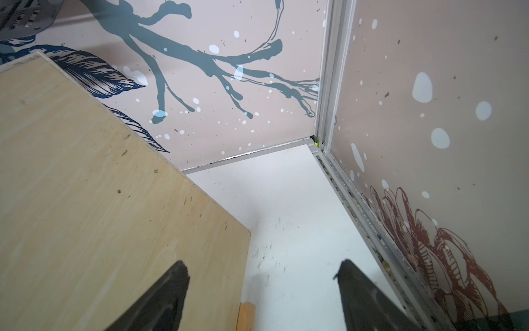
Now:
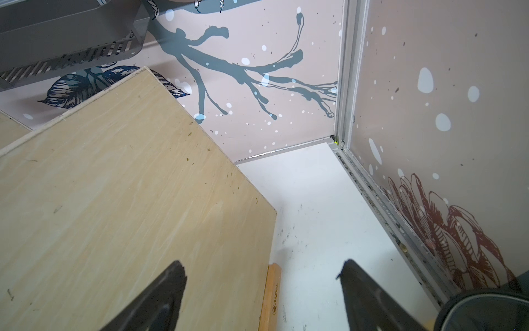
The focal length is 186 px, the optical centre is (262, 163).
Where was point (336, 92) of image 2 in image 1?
[318, 90]
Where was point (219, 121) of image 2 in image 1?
[184, 119]
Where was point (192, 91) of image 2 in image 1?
[147, 83]
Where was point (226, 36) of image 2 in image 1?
[188, 16]
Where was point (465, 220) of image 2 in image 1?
[455, 245]
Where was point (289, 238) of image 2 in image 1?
[265, 260]
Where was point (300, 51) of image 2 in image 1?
[279, 41]
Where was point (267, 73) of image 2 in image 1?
[241, 64]
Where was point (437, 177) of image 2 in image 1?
[428, 196]
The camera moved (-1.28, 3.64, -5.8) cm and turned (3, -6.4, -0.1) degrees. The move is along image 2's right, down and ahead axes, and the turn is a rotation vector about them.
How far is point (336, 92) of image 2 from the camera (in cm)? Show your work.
In image 1: (318, 90)
Lens distortion: small
Corrected for the turn = (318, 90) rotated by (-3, 6.4, 0.1) degrees = (340, 98)
Shift in y = 98 - 92 = 6 px, too small to triangulate
Estimated depth ≈ 52.1 cm
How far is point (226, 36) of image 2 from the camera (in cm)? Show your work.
In image 1: (188, 16)
Lens distortion: small, but non-square pixels can throw off triangulation
Estimated depth ≈ 41.4 cm
